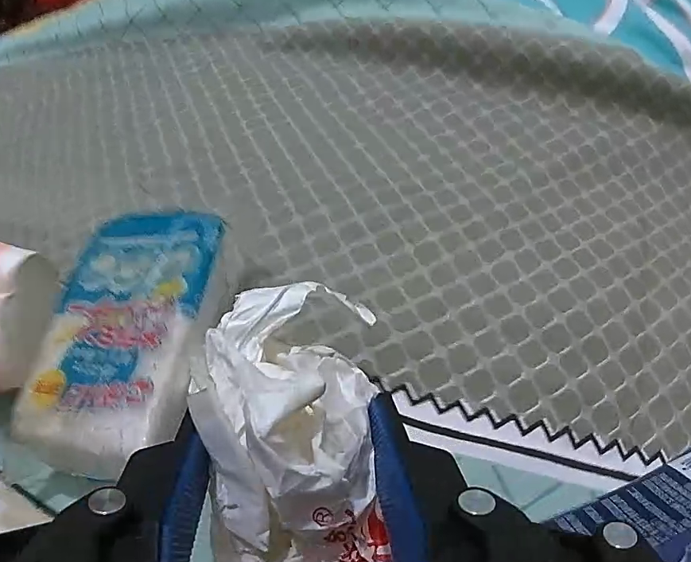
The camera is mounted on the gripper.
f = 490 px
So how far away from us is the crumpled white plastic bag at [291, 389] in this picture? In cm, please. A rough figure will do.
Roughly 10 cm from the viewpoint.
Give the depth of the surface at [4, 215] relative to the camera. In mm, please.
I'd say 243 mm.
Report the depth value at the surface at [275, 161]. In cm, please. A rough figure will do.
24 cm or so.
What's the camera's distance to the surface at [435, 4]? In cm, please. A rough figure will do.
The camera is 29 cm from the surface at [435, 4].
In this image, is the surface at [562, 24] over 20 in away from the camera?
nope
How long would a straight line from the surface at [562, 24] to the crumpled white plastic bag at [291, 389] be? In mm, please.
About 277 mm.
